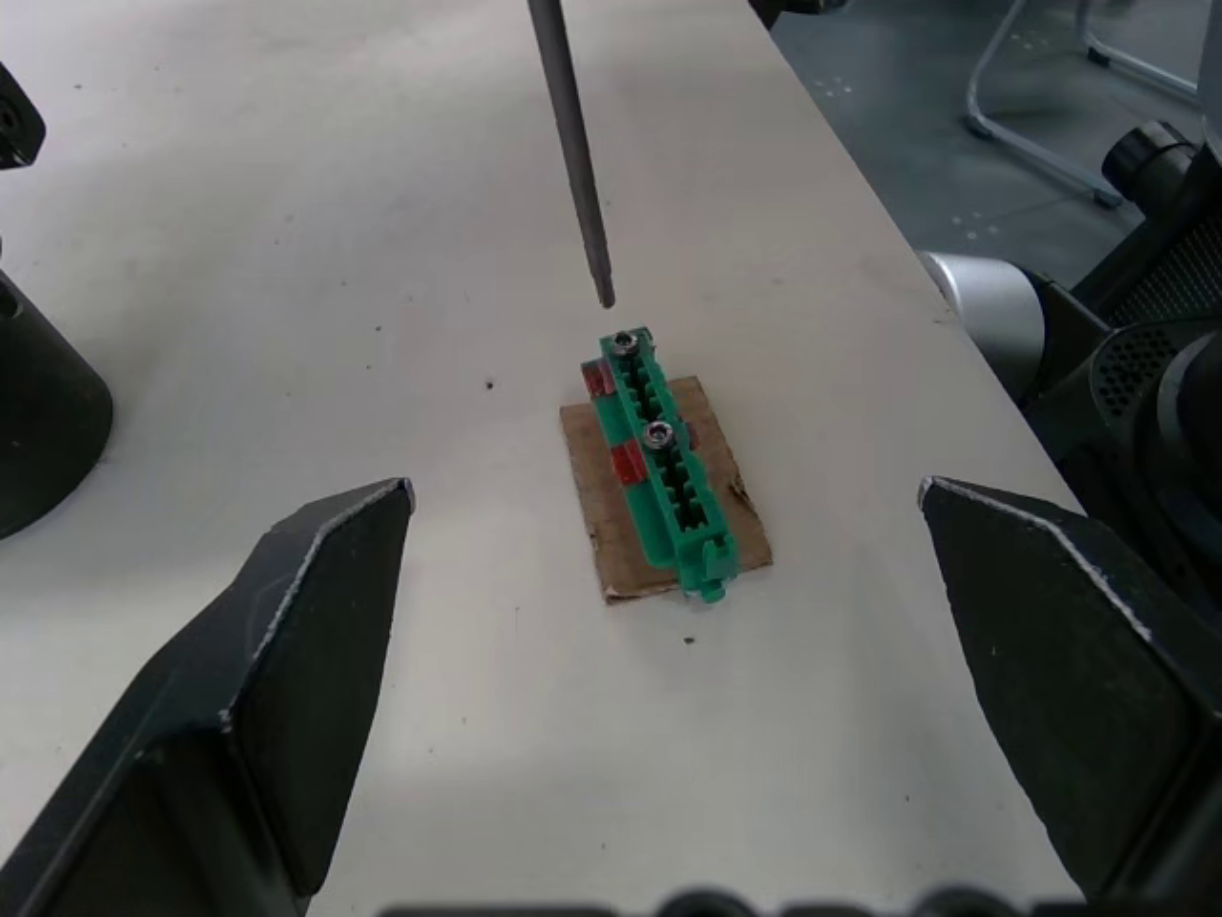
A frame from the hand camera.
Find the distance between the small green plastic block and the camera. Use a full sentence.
Along the camera's viewing axis, the small green plastic block is 112 mm out.
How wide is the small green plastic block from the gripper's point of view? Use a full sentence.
In reality, the small green plastic block is 13 mm wide.
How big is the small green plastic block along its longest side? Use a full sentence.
End to end, the small green plastic block spans about 48 mm.
